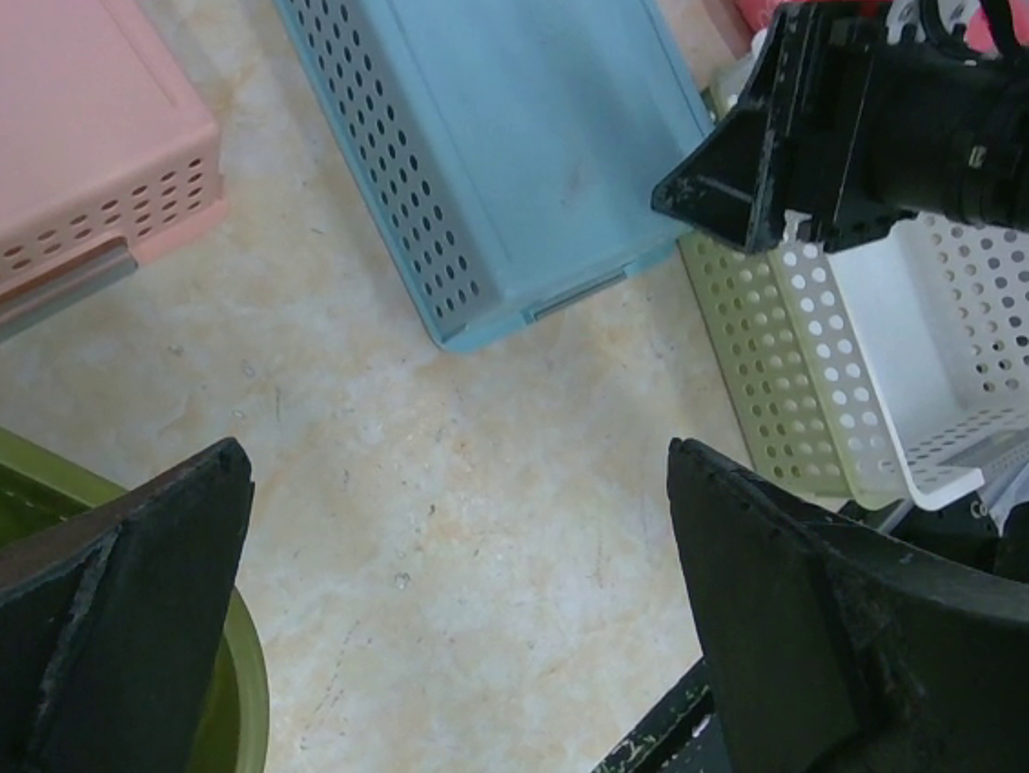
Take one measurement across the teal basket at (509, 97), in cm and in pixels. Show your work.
Physical size ≈ 20.9 cm
Opposite edges: (343, 149), (654, 5)
Apparent size = √((654 − 343)² + (149 − 5)²) = 343 px
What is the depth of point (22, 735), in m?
0.073
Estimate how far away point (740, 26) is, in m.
0.582
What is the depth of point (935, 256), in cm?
55.7
